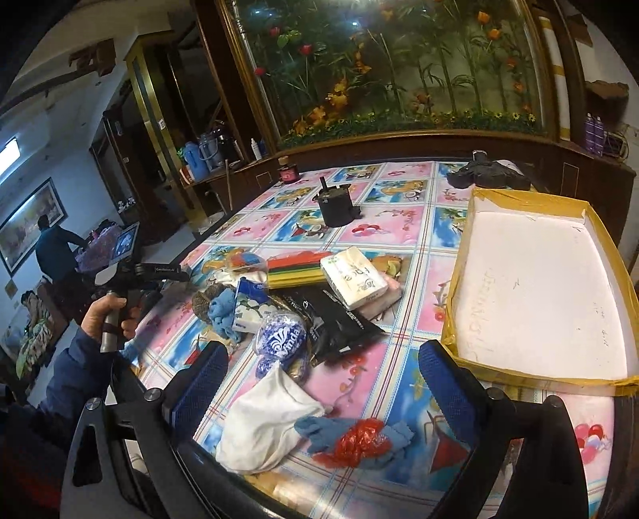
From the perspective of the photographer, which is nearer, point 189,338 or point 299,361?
point 299,361

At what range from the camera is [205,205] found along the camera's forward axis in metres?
1.86

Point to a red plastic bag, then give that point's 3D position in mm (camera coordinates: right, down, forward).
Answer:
(359, 439), at (32, 140, 175)

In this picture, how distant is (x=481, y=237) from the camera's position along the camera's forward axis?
304mm

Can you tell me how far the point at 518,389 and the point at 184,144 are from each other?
253.2 centimetres

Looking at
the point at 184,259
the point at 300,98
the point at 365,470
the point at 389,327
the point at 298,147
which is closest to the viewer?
the point at 365,470

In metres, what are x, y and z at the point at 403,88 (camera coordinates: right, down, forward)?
(0.413, -0.950, 0.949)

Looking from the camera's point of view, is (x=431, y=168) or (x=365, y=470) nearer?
(x=365, y=470)

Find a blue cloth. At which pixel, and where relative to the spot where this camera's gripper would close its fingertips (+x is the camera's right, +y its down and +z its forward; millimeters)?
(319, 430), offset (-3, 105, 62)

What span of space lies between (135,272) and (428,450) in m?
0.46

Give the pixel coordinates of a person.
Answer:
(55, 251)

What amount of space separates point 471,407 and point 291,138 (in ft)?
5.45

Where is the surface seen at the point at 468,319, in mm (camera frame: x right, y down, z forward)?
(155, 48, 225)

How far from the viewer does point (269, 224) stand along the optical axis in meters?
0.56

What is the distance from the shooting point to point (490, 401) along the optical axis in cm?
6.1

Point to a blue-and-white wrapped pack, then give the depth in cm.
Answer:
(279, 339), 26.1 cm

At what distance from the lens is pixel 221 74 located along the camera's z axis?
1.10m

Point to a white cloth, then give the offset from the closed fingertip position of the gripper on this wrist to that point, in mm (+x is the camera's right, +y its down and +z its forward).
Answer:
(260, 427), offset (-63, 117, 79)

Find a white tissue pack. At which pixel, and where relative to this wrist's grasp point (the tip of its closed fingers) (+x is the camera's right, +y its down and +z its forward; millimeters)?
(355, 275), offset (35, -35, 142)

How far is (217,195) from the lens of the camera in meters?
1.69

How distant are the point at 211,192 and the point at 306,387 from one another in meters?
1.88

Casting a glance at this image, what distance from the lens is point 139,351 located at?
1.201 ft

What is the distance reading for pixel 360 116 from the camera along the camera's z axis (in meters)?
1.17
